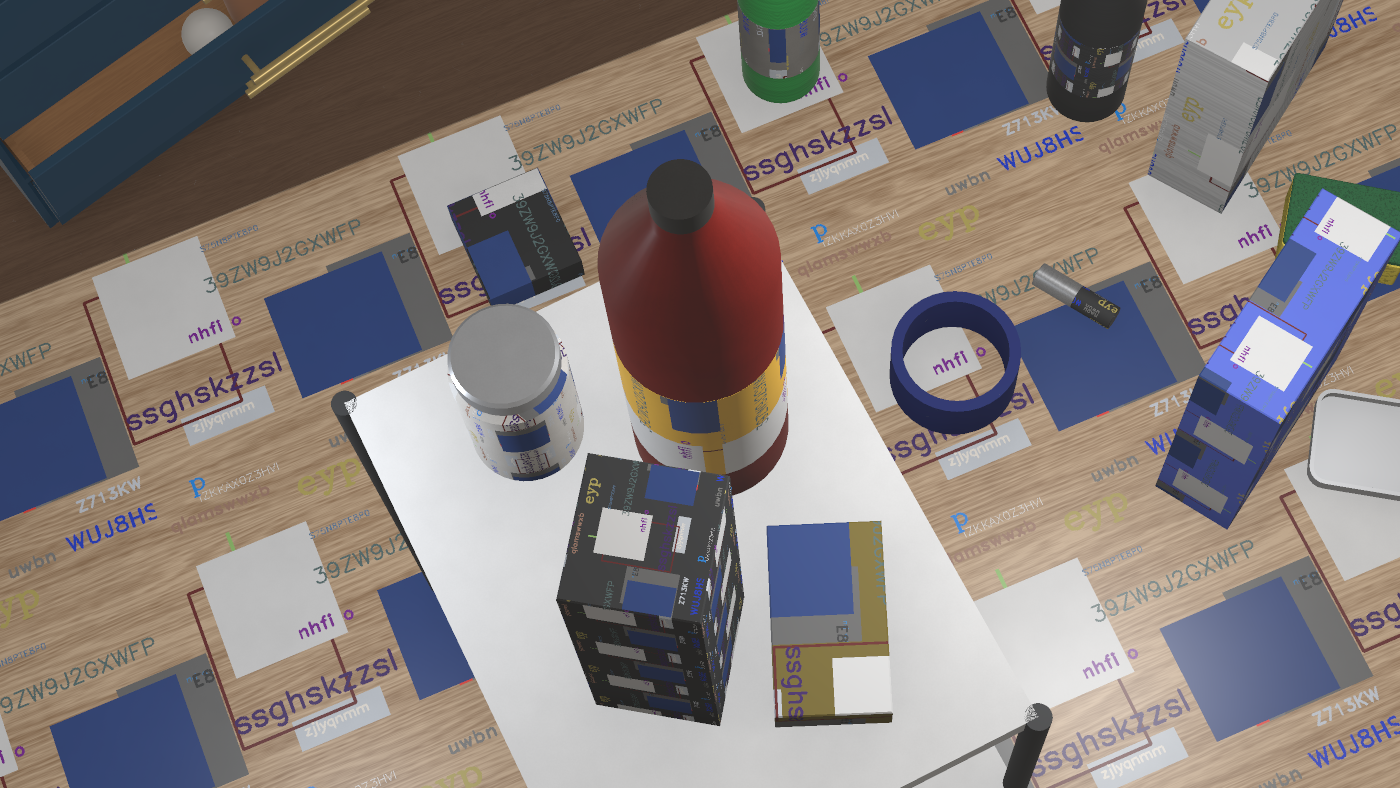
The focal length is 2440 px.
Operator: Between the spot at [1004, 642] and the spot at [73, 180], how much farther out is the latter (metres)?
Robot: 0.86 metres
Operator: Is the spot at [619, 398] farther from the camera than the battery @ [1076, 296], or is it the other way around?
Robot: the battery @ [1076, 296]
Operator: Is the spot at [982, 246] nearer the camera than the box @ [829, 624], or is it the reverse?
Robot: the box @ [829, 624]
